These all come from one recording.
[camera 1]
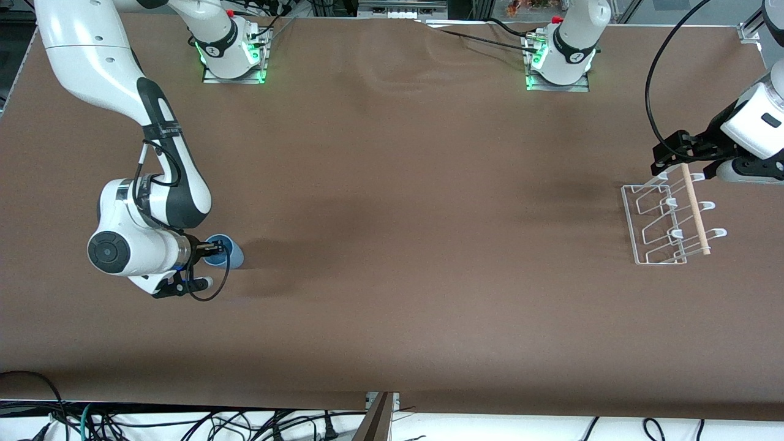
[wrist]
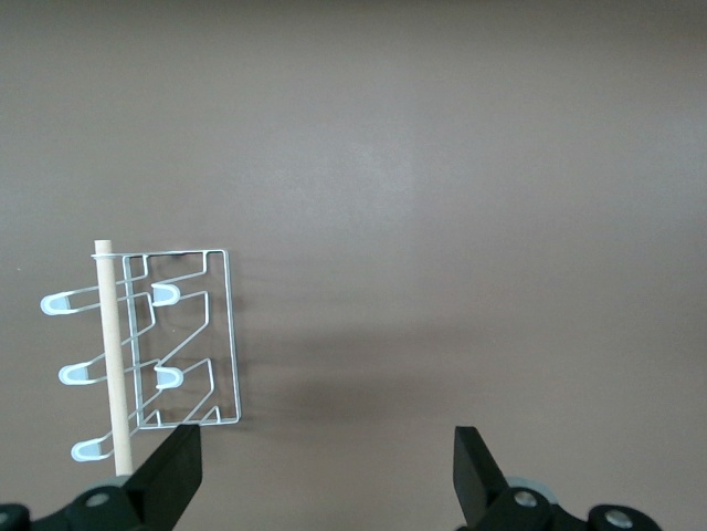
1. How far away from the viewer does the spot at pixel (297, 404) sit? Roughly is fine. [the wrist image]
57 centimeters
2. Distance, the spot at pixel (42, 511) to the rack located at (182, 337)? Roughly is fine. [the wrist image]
31 centimeters
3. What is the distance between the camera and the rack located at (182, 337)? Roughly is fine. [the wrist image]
56 centimeters
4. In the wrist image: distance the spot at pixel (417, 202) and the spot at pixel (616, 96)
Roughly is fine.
29 centimeters
